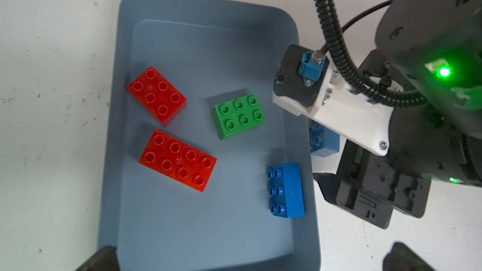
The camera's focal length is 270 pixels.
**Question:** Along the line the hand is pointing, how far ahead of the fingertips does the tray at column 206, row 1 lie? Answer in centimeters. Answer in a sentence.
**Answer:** The along-axis distance from the fingertips to the tray at column 206, row 1 works out to 24.6cm.

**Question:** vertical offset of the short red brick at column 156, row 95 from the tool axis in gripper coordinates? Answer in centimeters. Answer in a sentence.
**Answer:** The up/down offset of the short red brick at column 156, row 95 from the tool axis, in the gripper's frame, is 2.3cm down.

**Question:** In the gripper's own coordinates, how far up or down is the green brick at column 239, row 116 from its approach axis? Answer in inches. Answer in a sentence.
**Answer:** The gripper's vertical error to the green brick at column 239, row 116, expressed in its own frame, is 1.9in down.

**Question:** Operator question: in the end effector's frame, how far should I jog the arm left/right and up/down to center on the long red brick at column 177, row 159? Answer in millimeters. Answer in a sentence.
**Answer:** The sideways and vertical offset from the gripper's axis to the long red brick at column 177, row 159 is 71mm left and 67mm down.

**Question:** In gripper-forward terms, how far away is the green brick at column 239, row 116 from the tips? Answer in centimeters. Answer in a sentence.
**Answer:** To be level with the green brick at column 239, row 116, the gripper must still advance 17.9cm.

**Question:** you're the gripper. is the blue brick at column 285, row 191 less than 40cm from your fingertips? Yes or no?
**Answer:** Yes.

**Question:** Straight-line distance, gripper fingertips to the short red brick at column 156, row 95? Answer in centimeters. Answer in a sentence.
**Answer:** Right now, the short red brick at column 156, row 95 is 19.9cm from the gripper tips.

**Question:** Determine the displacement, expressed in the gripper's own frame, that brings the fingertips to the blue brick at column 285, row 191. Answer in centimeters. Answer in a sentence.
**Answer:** The fingertips will meet the blue brick at column 285, row 191 after a gripper-frame move of 3.0cm right, 10.1cm down and 13.7cm forward.

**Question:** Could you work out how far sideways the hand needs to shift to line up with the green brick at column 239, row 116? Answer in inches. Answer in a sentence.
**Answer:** To be in line with the green brick at column 239, row 116, the fingertips should slide 0.6in left.

